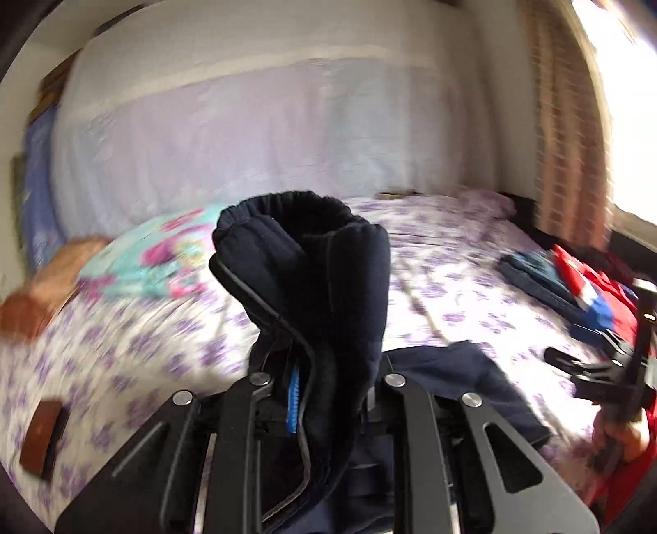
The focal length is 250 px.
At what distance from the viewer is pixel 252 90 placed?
669 millimetres

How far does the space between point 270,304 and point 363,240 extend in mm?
42

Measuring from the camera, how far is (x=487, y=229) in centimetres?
73.0

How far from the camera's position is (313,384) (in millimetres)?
84

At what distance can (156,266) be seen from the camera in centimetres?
46.1

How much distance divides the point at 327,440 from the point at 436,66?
3.655ft

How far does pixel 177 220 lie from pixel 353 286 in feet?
2.36

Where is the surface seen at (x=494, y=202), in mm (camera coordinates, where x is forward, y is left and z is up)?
(741, -607, 243)

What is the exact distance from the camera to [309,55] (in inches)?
25.22

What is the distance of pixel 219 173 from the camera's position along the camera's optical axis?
767 mm

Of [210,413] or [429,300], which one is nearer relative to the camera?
[210,413]

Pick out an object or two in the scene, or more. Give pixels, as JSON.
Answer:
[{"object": "dark navy pants", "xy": [311, 279]}]

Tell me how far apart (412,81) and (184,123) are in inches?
32.25

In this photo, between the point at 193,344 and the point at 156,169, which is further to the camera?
the point at 156,169

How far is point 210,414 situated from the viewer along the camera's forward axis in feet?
0.21

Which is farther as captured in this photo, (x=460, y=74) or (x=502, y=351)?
(x=460, y=74)

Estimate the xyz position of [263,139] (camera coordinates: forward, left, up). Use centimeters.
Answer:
(74.7, 21.0, 43.5)

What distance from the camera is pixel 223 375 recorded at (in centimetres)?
29.8
